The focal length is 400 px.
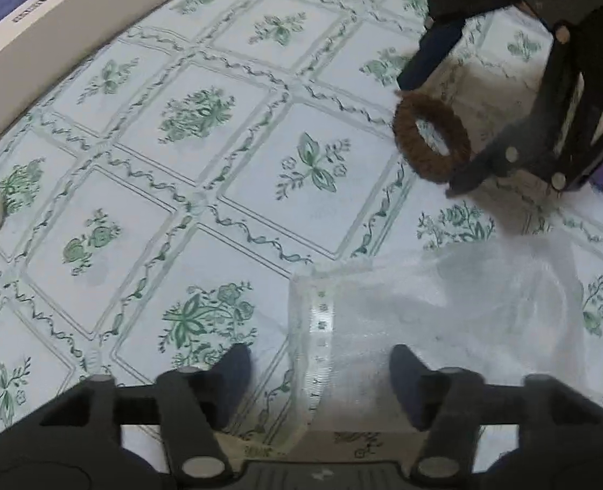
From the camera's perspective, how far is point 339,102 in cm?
23.4

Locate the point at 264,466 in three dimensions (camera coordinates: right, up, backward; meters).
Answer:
(-0.007, -0.037, -0.060)

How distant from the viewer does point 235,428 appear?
16.4 centimetres

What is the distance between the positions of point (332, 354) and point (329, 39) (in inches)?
8.28

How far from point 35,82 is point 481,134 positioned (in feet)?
1.04

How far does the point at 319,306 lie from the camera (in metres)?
0.19

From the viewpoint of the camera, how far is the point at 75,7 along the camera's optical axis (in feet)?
0.75

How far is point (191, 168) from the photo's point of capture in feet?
0.71

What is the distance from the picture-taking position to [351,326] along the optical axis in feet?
0.60

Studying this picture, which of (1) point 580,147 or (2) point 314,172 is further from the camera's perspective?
(2) point 314,172

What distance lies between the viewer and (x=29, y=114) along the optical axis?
245mm

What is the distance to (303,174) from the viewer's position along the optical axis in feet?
0.70

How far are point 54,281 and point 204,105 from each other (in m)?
0.14

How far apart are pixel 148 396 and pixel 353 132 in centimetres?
18.2

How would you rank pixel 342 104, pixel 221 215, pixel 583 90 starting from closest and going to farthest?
pixel 583 90
pixel 221 215
pixel 342 104

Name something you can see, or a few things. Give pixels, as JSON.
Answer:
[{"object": "clear mesh bag", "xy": [440, 302]}]

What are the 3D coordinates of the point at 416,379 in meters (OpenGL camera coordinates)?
(0.033, -0.038, -0.107)

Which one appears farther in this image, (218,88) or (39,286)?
(218,88)
